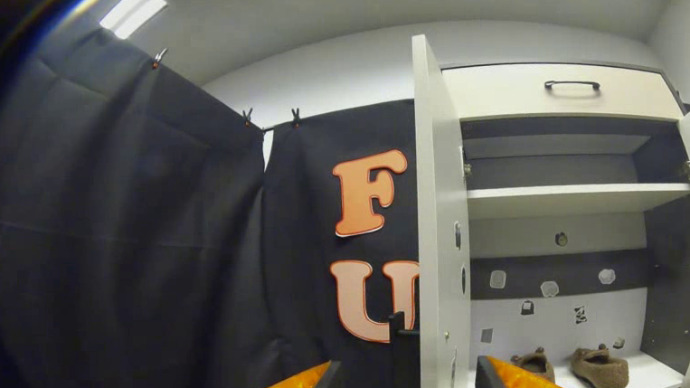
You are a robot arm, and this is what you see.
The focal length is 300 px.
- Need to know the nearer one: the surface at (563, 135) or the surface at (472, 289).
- The surface at (563, 135).
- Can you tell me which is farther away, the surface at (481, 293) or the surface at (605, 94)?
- The surface at (481, 293).
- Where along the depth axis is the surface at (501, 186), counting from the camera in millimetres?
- 735 millimetres.
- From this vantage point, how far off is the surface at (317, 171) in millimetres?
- 1317 millimetres.
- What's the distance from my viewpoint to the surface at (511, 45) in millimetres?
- 1589 millimetres.
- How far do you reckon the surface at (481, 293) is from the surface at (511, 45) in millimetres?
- 1971 millimetres.
